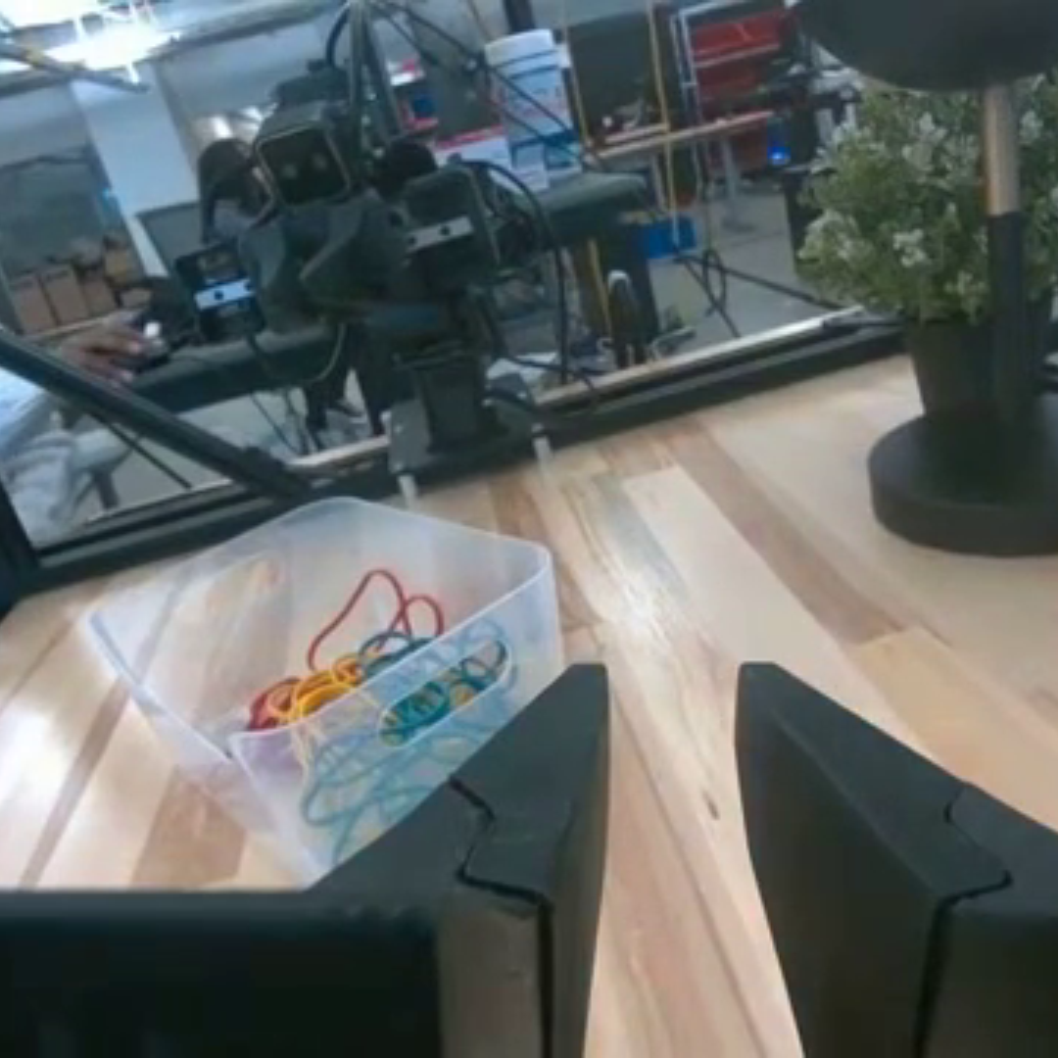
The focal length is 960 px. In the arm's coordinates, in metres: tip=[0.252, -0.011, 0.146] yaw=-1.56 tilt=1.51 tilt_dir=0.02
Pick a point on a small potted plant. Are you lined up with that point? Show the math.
Small potted plant: at (894, 260)
Where the gripper would land if lowered vertically: below the image
Offset right in the image ≈ 0.146 m
Offset up in the image ≈ 0.421 m
Image right, in the arm's axes = (cos(yaw), sin(yaw)) = (cos(-1.56), sin(-1.56)) = (0.011, -1.000)
Image up, in the arm's axes = (-sin(yaw), cos(yaw)) = (1.000, 0.011)
Move = offset right · image right + offset up · image up = 0.146 · (0.011, -1.000) + 0.421 · (1.000, 0.011) = (0.423, -0.141) m
New position = tip + move = (0.252, -0.011) + (0.423, -0.141) = (0.675, -0.152) m
Length of the move = √(0.423² + (-0.141)²) = 0.446 m
Lined up (within 0.02 m)? 0.446 ≥ 0.02, so no
